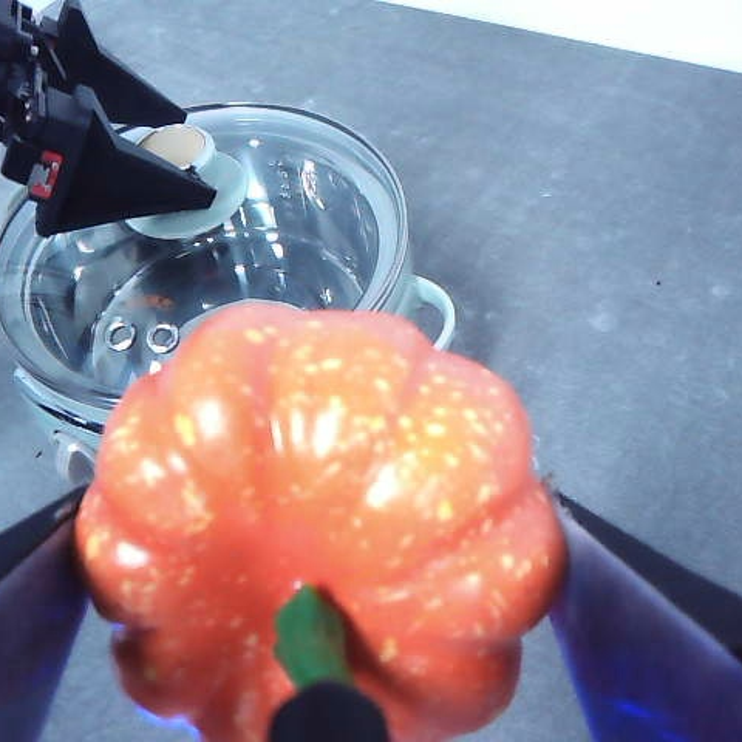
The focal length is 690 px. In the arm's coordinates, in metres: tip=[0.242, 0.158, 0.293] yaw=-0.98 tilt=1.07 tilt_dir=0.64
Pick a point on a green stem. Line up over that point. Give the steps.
Green stem: pixel (308, 637)
Going straight down, the gripper lands at: (316, 503)
Gap right in the picture ≈ 0.001 m
Gap up in the picture ≈ -0.036 m
Picture right, in the arm's axes = (cos(yaw), sin(yaw)) = (cos(-0.98), sin(-0.98)) = (0.557, -0.830)
Picture up, in the arm's axes = (-sin(yaw), cos(yaw)) = (0.830, 0.557)
Move = gap right × picture right + gap up × picture up = 0.001 × (0.557, -0.830) + (-0.036) × (0.830, 0.557) = (-0.029, -0.021) m
Target = tip + move = (0.242, 0.158) + (-0.029, -0.021) = (0.213, 0.137) m
Distance to move = √((-0.029)² + (-0.021)²) = 0.036 m
Already lined up (within 0.02 m)? 0.036 ≥ 0.02, so no
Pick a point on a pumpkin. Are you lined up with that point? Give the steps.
Pumpkin: pixel (320, 527)
Going straight down, the gripper lands at: (316, 503)
Gap right in the picture ≈ 0.003 m
Gap up in the picture ≈ -0.020 m
Picture right, in the arm's axes = (cos(yaw), sin(yaw)) = (cos(-0.98), sin(-0.98)) = (0.557, -0.830)
Picture up, in the arm's axes = (-sin(yaw), cos(yaw)) = (0.830, 0.557)
Move = gap right × picture right + gap up × picture up = 0.003 × (0.557, -0.830) + (-0.020) × (0.830, 0.557) = (-0.015, -0.014) m
Target = tip + move = (0.242, 0.158) + (-0.015, -0.014) = (0.227, 0.144) m
Distance to move = √((-0.015)² + (-0.014)²) = 0.021 m
Lined up (within 0.02 m)? 0.021 ≥ 0.02, so no
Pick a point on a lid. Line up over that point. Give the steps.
Lid: pixel (275, 234)
Going straight down, the gripper lands at: (316, 503)
Gap right in the picture ≈ -0.045 m
Gap up in the picture ≈ 0.328 m
Picture right, in the arm's axes = (cos(yaw), sin(yaw)) = (cos(-0.98), sin(-0.98)) = (0.557, -0.830)
Picture up, in the arm's axes = (-sin(yaw), cos(yaw)) = (0.830, 0.557)
Move = gap right × picture right + gap up × picture up = -0.045 × (0.557, -0.830) + 0.328 × (0.830, 0.557) = (0.247, 0.220) m
Target = tip + move = (0.242, 0.158) + (0.247, 0.220) = (0.489, 0.378) m
Distance to move = √(0.247² + 0.220²) = 0.331 m
Already lined up (within 0.02 m)? 0.331 ≥ 0.02, so no
